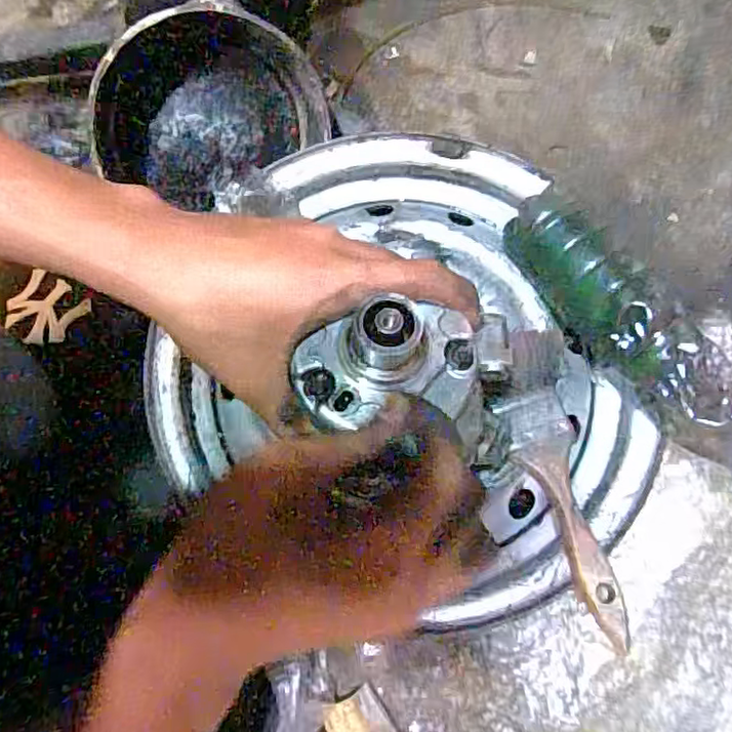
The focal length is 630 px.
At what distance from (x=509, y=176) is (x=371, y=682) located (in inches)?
16.67

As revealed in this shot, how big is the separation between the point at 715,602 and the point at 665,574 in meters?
0.039

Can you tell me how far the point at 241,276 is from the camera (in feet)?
0.928

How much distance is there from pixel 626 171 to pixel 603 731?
510 mm

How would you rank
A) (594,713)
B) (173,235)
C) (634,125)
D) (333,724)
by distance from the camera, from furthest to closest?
1. (634,125)
2. (333,724)
3. (594,713)
4. (173,235)

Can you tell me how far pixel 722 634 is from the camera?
0.452 metres

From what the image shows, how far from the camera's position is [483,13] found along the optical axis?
2.340 feet

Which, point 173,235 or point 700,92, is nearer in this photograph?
point 173,235

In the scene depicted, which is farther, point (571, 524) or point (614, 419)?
point (614, 419)

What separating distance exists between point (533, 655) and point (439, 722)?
0.275 ft

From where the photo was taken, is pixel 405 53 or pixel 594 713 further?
pixel 405 53

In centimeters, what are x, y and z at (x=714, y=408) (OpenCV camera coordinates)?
(20.4, 2.4, 37.3)

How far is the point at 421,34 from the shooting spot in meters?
0.701

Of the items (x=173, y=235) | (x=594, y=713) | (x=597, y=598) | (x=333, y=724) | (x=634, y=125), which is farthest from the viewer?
(x=634, y=125)

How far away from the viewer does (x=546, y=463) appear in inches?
16.23

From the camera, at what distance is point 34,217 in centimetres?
26.7

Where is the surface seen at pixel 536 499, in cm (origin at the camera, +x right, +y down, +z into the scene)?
(11.9, 9.2, 44.7)

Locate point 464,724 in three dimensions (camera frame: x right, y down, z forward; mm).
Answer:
(69, 251, 460)

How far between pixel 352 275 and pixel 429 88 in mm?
490

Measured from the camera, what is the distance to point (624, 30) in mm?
698

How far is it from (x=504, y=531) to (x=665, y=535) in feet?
0.393

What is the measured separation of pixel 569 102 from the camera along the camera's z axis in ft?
2.222

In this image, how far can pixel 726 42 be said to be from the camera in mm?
694
